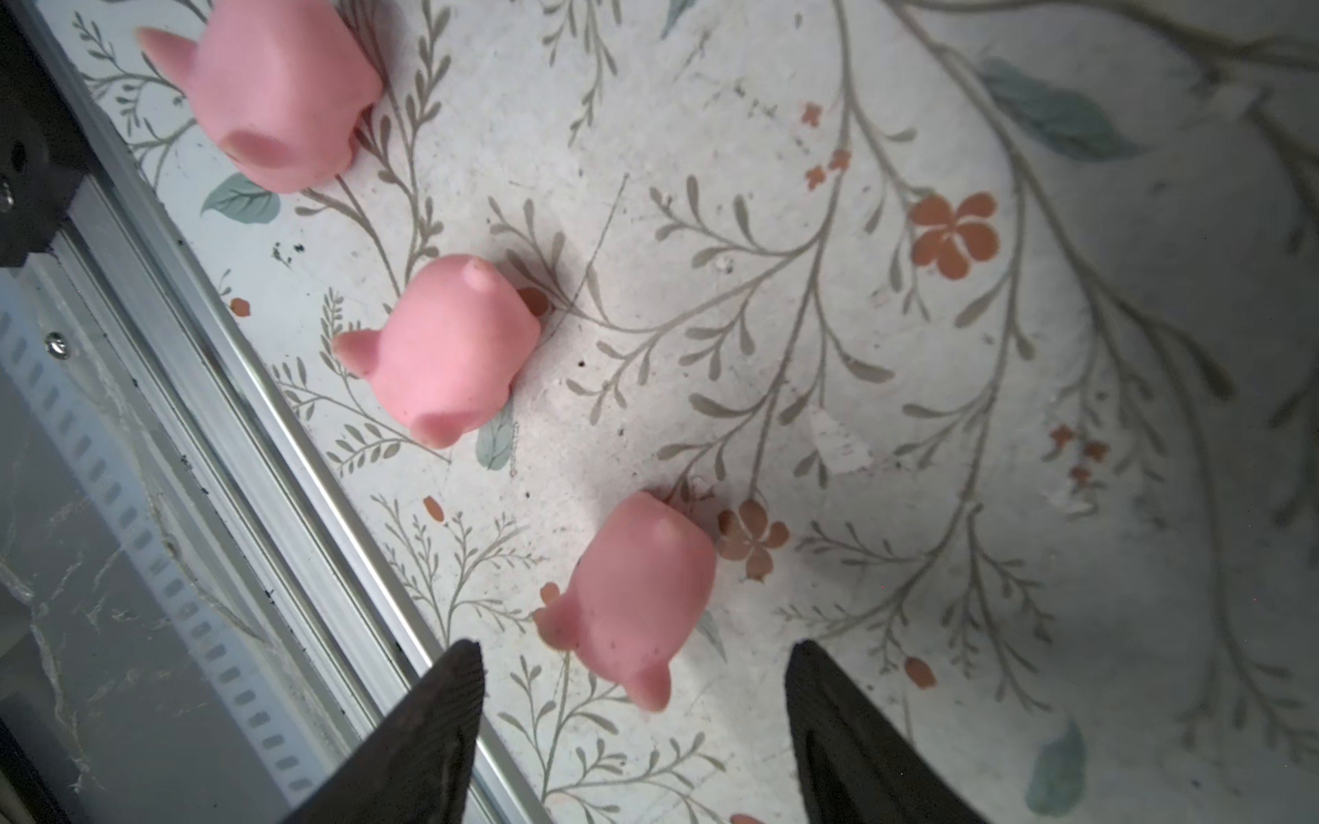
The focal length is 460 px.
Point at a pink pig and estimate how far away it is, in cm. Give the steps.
Location: (625, 616)
Opposite edges: (581, 557), (691, 632)
Size in pixels = sqrt((691 - 581)^2 + (632 - 557)^2) = 133 px
Physical size ≈ 2.8 cm
Depth = focal length * physical size / size in pixels = 460 * 2.8 / 133 = 9.7 cm
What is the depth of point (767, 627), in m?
0.118
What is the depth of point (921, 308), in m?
0.092
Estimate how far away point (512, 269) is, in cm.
11.7
